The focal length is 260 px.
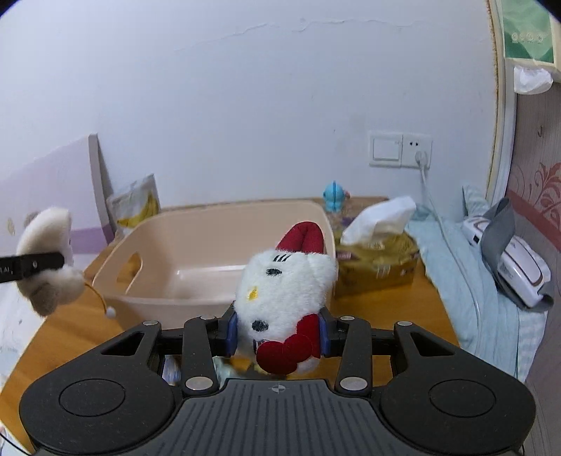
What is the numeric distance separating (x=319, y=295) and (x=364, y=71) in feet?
1.961

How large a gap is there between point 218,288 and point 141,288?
12.7 centimetres

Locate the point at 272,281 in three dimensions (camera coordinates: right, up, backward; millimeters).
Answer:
(-3, -16, -123)

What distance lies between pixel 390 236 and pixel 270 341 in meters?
0.325

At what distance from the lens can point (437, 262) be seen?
0.393 m

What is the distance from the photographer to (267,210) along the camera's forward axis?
0.400 meters

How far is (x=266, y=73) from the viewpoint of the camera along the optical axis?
20.48 inches

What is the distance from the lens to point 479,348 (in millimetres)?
319

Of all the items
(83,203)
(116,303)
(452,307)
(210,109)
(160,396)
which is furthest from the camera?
(83,203)

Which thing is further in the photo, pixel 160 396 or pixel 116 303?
pixel 116 303

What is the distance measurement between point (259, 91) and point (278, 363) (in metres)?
0.609

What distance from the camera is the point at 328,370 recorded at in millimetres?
276

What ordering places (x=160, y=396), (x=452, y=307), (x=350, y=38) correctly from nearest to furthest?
(x=160, y=396)
(x=452, y=307)
(x=350, y=38)

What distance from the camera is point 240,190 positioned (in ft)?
2.285

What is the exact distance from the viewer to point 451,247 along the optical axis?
415 millimetres

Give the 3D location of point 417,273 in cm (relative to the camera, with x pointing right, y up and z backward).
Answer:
(23.4, -4.5, -39.5)

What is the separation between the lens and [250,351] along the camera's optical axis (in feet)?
0.371

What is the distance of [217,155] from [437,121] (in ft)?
1.915

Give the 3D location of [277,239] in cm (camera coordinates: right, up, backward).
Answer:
(-0.1, 1.2, -42.2)

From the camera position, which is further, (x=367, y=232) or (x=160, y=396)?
(x=367, y=232)

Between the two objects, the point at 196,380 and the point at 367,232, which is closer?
the point at 196,380

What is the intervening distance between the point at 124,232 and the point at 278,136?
428 millimetres

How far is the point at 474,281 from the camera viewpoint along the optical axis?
35.2 cm
